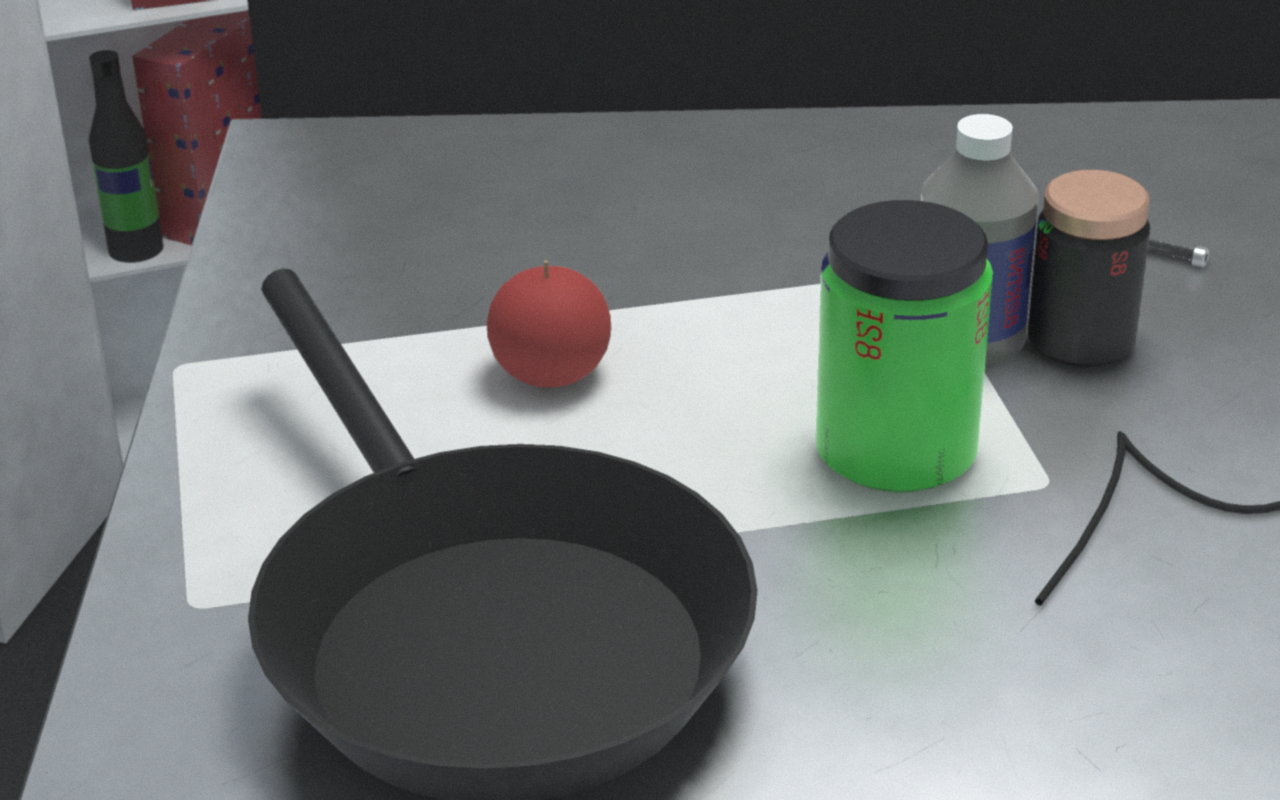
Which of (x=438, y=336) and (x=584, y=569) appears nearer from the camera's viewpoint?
(x=584, y=569)

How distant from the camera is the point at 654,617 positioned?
110.2 centimetres

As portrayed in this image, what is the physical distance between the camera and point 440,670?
107.2 centimetres

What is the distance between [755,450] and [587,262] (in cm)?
22.6

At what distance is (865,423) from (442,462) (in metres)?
0.220

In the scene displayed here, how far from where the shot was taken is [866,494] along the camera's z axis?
3.901ft

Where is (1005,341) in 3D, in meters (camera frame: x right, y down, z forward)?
(0.210, -0.034, 1.286)

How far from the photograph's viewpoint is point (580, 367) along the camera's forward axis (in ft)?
4.110

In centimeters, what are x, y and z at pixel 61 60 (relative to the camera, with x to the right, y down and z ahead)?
(-63.4, -37.2, 244.9)

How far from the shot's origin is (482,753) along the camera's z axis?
1.024 metres

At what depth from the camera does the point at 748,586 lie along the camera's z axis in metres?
1.058

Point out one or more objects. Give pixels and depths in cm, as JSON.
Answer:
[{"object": "bolt", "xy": [1181, 252], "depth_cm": 137.6}, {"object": "jar", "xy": [902, 345], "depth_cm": 113.1}]

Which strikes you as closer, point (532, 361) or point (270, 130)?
point (532, 361)

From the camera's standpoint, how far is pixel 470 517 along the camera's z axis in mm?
1153

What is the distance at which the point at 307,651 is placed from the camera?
1.076 m

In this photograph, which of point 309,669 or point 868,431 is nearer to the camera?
point 309,669

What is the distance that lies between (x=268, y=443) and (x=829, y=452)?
31.0cm

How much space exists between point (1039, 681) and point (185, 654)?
413 millimetres
